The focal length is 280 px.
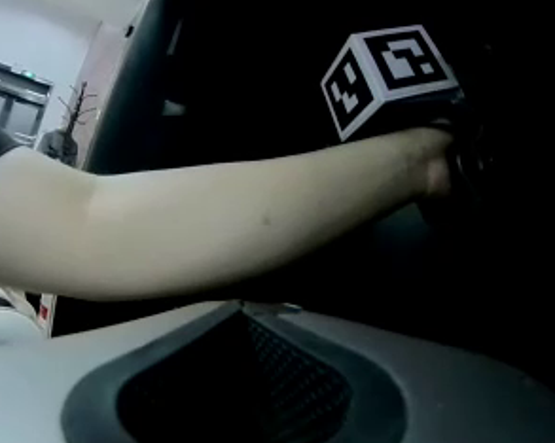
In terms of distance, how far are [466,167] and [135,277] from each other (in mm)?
254

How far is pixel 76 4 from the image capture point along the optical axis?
1.738 meters

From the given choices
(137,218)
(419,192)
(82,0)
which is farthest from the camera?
(82,0)

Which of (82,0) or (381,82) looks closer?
(381,82)

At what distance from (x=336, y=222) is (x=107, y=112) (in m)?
0.209

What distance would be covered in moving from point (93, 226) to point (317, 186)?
14.3 cm

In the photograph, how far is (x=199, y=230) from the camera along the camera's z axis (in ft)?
0.543

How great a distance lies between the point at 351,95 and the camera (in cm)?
20.3

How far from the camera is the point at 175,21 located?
23.3 cm

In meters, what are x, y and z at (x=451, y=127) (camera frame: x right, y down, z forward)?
(0.138, -0.067, 0.200)

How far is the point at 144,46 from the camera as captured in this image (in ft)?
0.719

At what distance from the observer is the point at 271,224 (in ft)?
0.566

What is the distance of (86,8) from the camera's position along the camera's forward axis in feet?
5.914

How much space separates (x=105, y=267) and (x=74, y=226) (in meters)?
0.033

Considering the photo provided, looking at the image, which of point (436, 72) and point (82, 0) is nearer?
point (436, 72)

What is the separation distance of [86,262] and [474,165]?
29.2 cm

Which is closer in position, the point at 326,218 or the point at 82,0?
the point at 326,218

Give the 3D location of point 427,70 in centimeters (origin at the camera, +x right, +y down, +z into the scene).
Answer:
(11.1, -10.3, 17.8)

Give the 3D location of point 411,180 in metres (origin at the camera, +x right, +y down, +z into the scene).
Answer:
(0.101, -0.028, 0.206)

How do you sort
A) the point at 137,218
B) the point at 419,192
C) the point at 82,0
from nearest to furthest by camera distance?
the point at 137,218
the point at 419,192
the point at 82,0

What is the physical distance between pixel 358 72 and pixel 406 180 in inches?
3.40

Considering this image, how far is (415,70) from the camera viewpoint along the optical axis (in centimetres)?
17.8

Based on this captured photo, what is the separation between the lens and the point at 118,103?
0.213m
